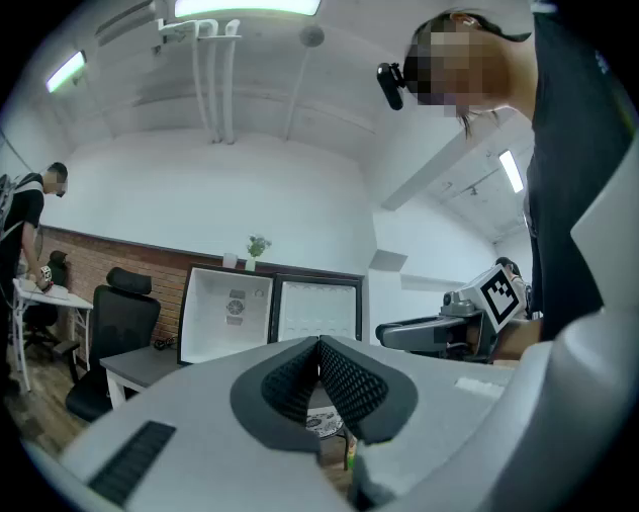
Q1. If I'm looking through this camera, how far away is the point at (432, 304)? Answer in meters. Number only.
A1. 1.65

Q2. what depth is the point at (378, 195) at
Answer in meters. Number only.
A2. 1.60

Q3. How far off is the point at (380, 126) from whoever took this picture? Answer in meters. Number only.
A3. 1.54

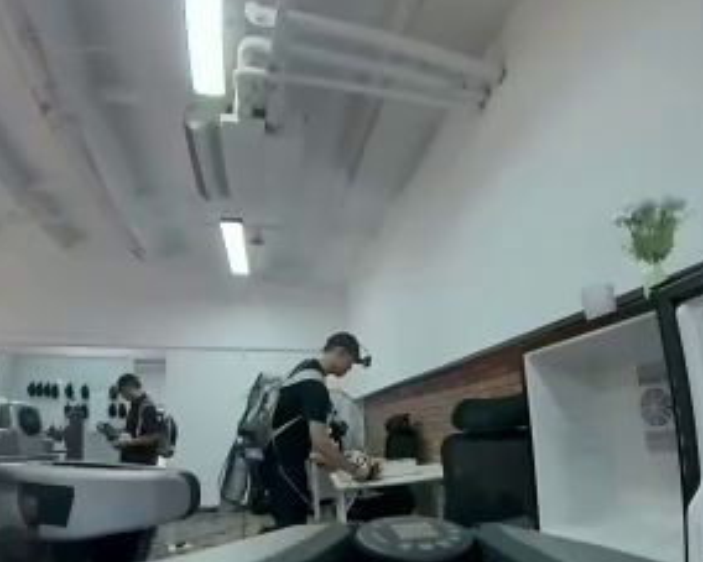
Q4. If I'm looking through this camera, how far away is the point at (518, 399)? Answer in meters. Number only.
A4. 1.35

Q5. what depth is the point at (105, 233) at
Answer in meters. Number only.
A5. 5.01

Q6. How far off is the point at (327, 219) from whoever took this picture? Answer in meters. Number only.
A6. 4.19

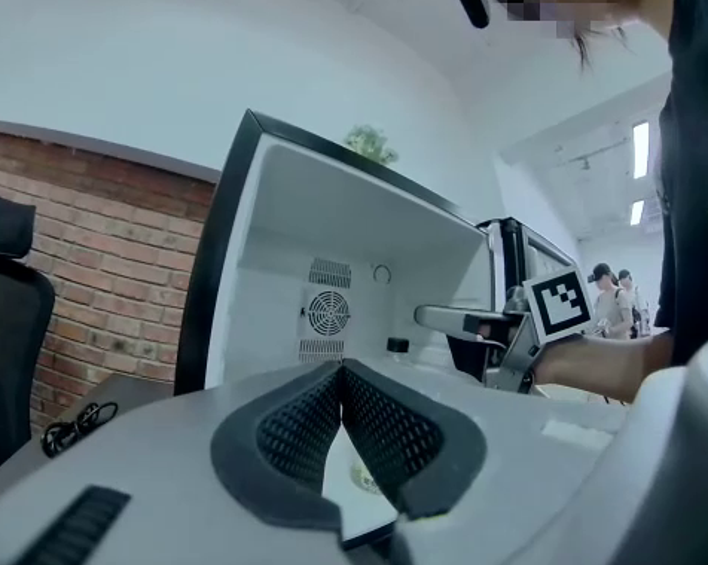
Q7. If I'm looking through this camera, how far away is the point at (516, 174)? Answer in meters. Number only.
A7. 1.40

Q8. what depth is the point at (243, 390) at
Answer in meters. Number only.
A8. 0.08

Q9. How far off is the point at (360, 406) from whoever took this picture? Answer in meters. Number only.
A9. 0.09

